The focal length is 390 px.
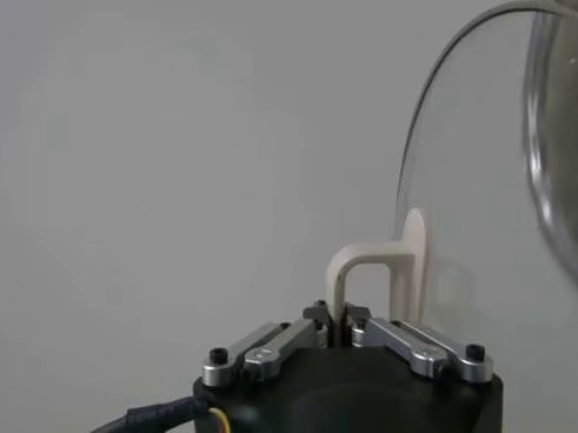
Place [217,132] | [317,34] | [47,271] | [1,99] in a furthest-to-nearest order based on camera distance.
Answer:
[47,271] → [1,99] → [217,132] → [317,34]

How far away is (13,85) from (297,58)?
0.40m

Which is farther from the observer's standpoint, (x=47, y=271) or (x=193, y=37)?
(x=47, y=271)

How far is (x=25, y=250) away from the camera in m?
0.60

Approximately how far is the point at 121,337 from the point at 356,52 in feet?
1.76

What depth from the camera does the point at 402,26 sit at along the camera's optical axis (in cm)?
45.9

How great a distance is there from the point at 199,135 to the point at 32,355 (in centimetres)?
45.7

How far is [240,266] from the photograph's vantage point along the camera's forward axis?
0.56 meters

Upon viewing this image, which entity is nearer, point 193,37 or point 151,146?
point 193,37

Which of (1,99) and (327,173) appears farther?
(1,99)

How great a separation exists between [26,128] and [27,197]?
9.8cm

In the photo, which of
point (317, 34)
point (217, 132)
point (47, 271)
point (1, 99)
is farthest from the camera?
point (47, 271)

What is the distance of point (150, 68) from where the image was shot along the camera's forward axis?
1.714 feet

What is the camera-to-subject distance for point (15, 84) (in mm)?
555

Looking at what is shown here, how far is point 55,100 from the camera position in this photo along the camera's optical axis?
55.1 cm

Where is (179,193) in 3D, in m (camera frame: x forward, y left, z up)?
(0.550, 0.151, 0.032)

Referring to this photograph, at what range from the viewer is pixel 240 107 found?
0.51 metres

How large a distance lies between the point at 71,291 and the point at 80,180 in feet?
0.57

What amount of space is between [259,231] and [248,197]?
0.162 ft

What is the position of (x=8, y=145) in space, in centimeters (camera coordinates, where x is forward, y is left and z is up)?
(57.5, 39.9, 10.1)

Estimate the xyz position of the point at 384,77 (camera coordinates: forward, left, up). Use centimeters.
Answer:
(47.4, -11.9, 17.3)

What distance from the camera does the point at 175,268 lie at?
57.4 centimetres

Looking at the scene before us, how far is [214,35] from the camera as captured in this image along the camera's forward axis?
499 millimetres
